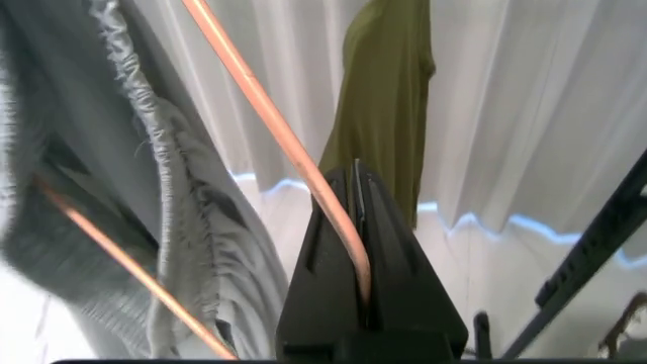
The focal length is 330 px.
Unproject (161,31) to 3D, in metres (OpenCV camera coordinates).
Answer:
(-0.583, -0.557, 1.183)

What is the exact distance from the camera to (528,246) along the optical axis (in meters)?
1.232

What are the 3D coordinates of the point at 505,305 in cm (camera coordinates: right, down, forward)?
(61.7, 40.6, 106.5)

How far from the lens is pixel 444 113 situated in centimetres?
104.6

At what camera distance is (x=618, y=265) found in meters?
1.154

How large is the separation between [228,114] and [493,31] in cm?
101.6

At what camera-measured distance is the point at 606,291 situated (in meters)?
1.082

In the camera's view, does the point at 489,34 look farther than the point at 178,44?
No

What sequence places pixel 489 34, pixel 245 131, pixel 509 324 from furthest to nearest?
pixel 245 131 > pixel 509 324 > pixel 489 34

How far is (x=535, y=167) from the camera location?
106.3 cm

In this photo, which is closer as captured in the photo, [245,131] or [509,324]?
[509,324]

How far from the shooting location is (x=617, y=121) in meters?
0.897

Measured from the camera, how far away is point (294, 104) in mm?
1257

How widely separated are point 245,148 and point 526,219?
1.178 metres

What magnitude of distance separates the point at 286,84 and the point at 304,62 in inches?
4.90

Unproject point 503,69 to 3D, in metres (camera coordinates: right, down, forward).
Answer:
(0.504, -0.313, 0.880)

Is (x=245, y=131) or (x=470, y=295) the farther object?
(x=245, y=131)

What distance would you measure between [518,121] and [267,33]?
84.4 centimetres

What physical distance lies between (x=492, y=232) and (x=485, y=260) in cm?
13.4

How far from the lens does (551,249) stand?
3.989 feet

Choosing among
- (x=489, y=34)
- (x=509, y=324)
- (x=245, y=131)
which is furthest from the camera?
(x=245, y=131)

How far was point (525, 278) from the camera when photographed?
3.724 feet

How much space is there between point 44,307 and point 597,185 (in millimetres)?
2006
